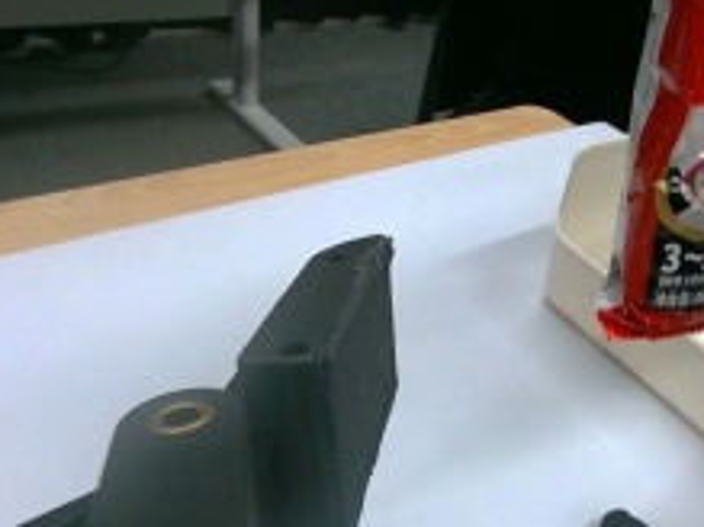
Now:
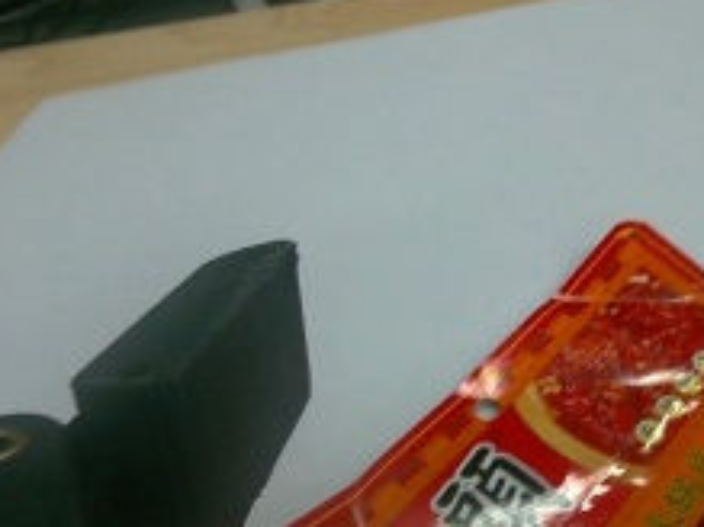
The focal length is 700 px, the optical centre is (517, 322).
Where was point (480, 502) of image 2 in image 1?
out of view
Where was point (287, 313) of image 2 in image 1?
on the gripper
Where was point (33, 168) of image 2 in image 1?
out of view
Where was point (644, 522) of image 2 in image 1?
out of view
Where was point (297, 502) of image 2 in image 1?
out of view
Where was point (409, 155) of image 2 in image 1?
out of view
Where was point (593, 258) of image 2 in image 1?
out of view
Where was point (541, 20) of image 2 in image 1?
[33, 271]
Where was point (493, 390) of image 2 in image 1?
out of view
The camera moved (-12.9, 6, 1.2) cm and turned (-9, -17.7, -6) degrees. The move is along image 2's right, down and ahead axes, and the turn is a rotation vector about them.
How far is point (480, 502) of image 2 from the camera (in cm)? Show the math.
Match in image 1: out of view, so can't triangulate
Depth ~ 19.2 cm
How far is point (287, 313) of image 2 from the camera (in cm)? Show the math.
Match in image 1: it moves with the camera, so can't triangulate
Depth ~ 9.7 cm
